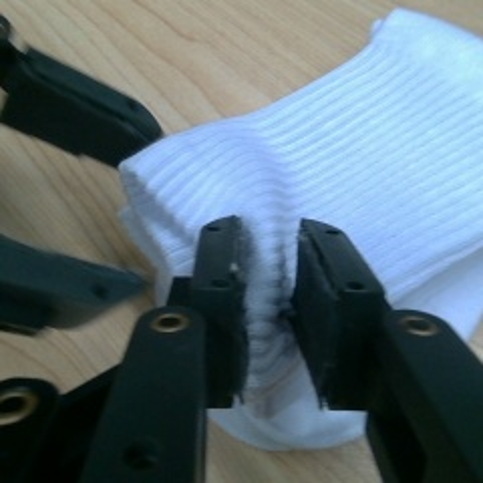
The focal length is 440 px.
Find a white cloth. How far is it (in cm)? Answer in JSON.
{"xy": [447, 147], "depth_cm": 10.8}
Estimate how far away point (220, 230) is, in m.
0.090
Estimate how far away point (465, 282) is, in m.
0.122
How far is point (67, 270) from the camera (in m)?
0.088
